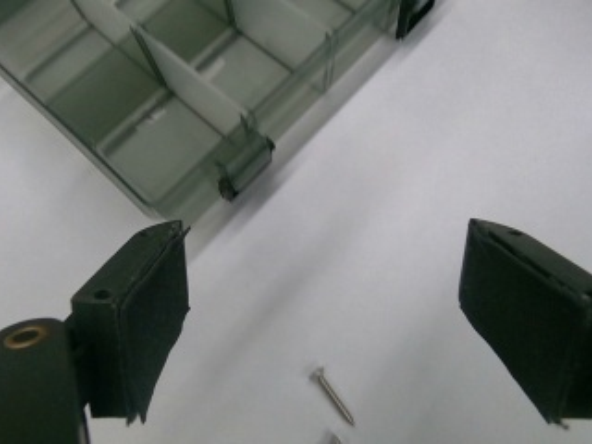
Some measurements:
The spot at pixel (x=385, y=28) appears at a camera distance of 199 mm.
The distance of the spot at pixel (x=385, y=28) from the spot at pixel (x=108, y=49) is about 140 mm.
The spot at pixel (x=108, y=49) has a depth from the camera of 200 mm.
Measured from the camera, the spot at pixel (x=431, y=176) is 183 mm away.
